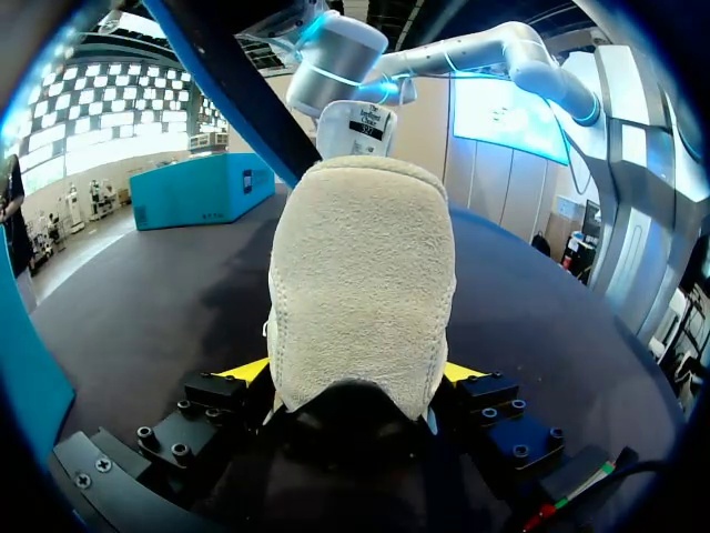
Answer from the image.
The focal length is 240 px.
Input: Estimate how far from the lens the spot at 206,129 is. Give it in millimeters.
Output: 3647 millimeters, roughly.
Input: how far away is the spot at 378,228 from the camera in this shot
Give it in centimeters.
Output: Somewhere near 6.4 centimeters.
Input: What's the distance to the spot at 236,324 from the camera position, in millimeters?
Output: 174 millimeters.
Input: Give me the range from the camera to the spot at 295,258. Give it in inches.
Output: Estimated at 2.6 inches.
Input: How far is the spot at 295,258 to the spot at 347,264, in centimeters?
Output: My estimate is 1.5 centimeters.
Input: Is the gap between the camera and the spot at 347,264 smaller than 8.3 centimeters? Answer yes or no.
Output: yes
